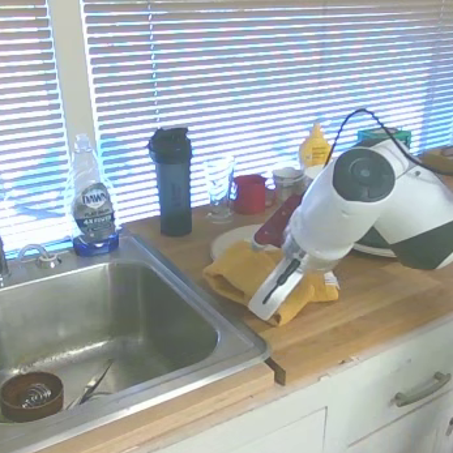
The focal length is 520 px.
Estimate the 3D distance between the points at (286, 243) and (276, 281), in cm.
5.6
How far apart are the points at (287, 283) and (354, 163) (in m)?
0.19
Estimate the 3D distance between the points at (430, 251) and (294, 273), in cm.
17.3
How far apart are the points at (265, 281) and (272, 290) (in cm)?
2.3
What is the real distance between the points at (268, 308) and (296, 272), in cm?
6.3
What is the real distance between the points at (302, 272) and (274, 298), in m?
0.05
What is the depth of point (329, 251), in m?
0.65
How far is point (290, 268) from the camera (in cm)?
68.2
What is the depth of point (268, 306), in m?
0.70
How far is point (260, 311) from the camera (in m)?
0.72
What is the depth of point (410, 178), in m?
0.62
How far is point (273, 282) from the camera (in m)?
0.69
